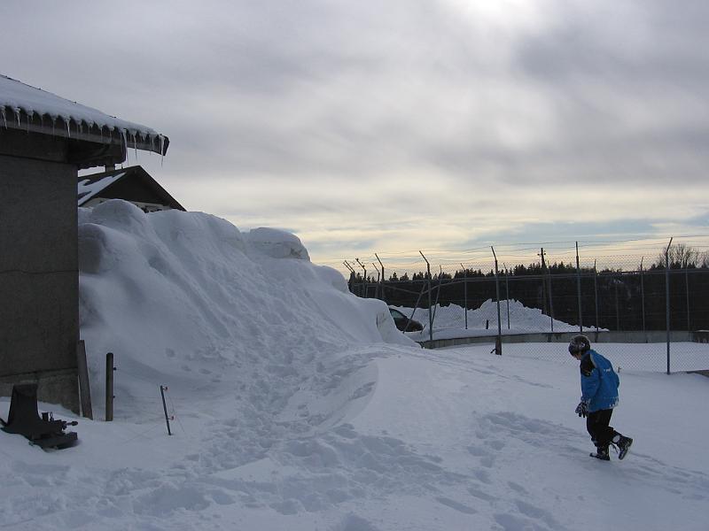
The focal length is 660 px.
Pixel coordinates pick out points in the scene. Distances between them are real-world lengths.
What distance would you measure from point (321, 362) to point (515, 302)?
56.3 ft

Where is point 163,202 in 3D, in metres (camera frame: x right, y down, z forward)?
(-8.35, -2.77, 28.98)

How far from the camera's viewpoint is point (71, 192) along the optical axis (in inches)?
328

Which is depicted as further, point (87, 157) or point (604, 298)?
point (604, 298)

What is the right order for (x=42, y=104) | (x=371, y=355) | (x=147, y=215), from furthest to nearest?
(x=147, y=215)
(x=371, y=355)
(x=42, y=104)

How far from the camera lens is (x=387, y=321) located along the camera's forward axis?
14.2 m

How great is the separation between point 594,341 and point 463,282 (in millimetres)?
6047

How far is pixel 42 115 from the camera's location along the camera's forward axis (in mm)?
7199

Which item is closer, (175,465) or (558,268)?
(175,465)

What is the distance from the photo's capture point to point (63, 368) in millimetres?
8109

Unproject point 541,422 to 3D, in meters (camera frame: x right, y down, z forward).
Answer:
(2.12, 1.78, 7.51)

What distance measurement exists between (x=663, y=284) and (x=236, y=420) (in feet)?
60.5

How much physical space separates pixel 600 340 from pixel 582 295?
372 cm

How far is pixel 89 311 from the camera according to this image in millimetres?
9250

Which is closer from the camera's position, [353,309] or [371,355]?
[371,355]

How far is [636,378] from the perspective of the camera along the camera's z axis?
12898 mm

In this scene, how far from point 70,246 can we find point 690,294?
757 inches

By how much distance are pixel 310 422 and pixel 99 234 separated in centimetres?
511

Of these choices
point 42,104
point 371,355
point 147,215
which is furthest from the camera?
point 147,215

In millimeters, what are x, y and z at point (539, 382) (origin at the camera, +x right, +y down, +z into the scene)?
(2999, 1906, 10758)

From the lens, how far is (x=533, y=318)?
24.8 metres

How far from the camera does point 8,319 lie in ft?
24.8

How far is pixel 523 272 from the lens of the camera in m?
26.2
